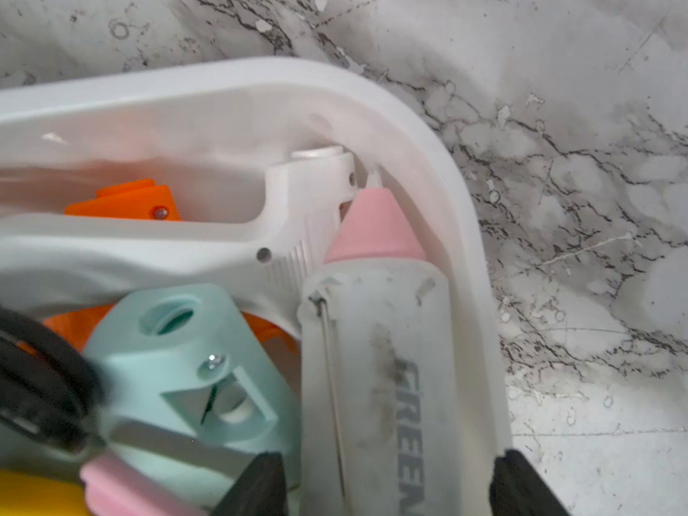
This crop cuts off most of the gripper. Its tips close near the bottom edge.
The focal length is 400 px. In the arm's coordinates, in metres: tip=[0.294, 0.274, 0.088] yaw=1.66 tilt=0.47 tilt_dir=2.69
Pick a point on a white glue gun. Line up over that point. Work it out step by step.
White glue gun: at (52, 265)
Going straight down, the gripper lands at: (346, 366)
Gap right in the image ≈ -0.080 m
Gap up in the image ≈ 0.045 m
Image right, in the arm's axes = (cos(yaw), sin(yaw)) = (cos(1.66), sin(1.66)) = (-0.089, 0.996)
Image up, in the arm's axes = (-sin(yaw), cos(yaw)) = (-0.996, -0.089)
Move = gap right × image right + gap up × image up = -0.080 × (-0.089, 0.996) + 0.045 × (-0.996, -0.089) = (-0.038, -0.084) m
Target = tip + move = (0.294, 0.274) + (-0.038, -0.084) = (0.256, 0.190) m
Length of the move = √((-0.038)² + (-0.084)²) = 0.092 m
Already lined up (within 0.02 m)? 0.092 ≥ 0.02, so no
